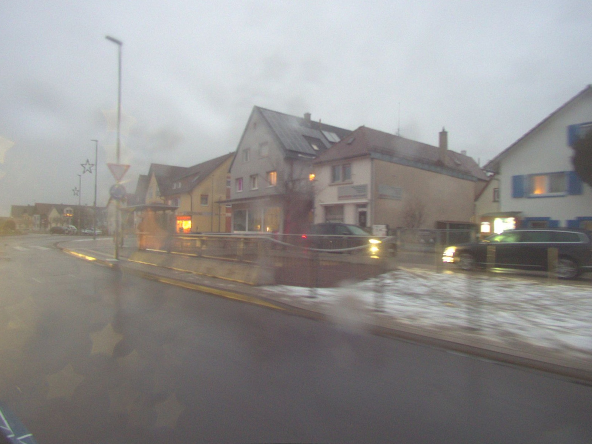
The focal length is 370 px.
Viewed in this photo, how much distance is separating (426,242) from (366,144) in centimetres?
766

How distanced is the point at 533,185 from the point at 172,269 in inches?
723

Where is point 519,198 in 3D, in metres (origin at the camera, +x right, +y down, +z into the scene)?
(11.68, -1.17, 19.57)

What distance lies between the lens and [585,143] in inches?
615

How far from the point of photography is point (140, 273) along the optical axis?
35.4 ft

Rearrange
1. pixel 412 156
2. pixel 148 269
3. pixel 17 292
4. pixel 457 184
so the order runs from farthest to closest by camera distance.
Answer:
1. pixel 457 184
2. pixel 412 156
3. pixel 148 269
4. pixel 17 292

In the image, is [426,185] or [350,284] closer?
[350,284]

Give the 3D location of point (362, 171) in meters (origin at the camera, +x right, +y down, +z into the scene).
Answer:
(4.59, -3.41, 25.77)

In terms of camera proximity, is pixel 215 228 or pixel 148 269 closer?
pixel 148 269

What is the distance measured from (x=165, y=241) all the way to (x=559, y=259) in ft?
39.1

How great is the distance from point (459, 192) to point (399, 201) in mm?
9422

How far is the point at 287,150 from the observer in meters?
31.5

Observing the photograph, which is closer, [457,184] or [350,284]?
[350,284]

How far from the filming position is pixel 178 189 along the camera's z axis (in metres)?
56.5

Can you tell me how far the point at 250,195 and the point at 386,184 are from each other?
47.5 ft

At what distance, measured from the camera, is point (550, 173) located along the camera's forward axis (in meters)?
18.8

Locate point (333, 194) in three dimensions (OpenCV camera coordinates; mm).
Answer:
(2784, -2007, 27814)

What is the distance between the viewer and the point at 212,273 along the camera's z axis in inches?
368

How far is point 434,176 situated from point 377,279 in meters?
21.6

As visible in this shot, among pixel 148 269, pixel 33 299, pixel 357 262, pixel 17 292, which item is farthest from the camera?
pixel 148 269

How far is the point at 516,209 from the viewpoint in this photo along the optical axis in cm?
1966

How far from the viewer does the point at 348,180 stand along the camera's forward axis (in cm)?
2704

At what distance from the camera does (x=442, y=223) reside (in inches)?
1170
